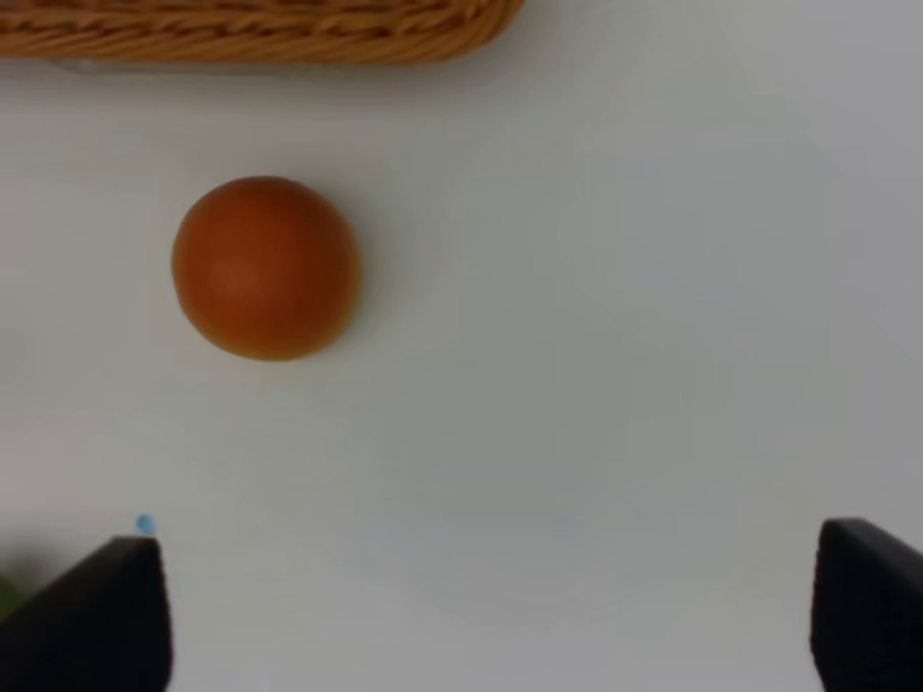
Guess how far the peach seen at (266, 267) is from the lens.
0.293 m.
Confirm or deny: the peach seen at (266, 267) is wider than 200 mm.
No.
